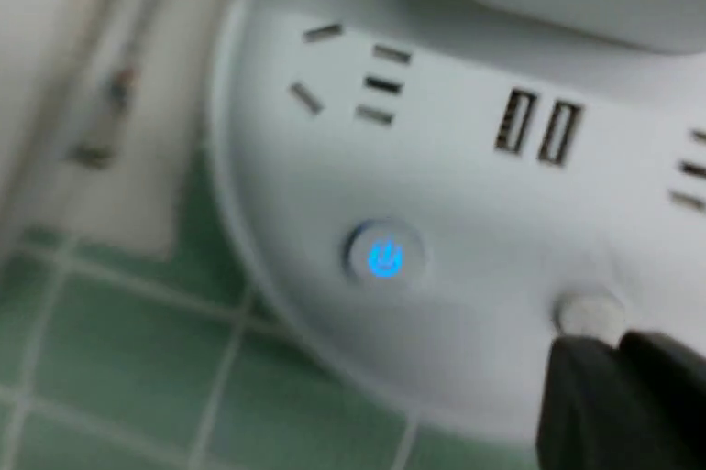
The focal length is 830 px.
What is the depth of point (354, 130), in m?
0.168
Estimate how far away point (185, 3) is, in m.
0.191
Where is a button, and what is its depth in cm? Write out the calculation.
Location: (387, 255)
Edges: (347, 253), (424, 251)
Apparent size = √((424 - 347)² + (253 - 251)²) = 77 px
True size ≈ 1.6 cm
Depth = focal length · true size / apparent size = 830 · 1.6 / 77 = 17.2 cm
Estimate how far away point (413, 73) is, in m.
0.164
